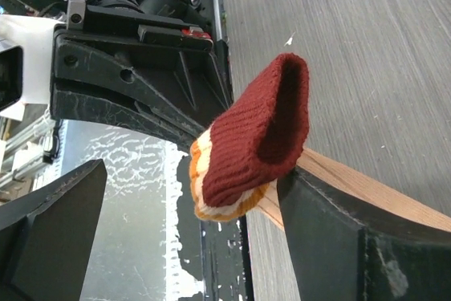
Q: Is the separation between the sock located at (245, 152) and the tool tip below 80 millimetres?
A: yes
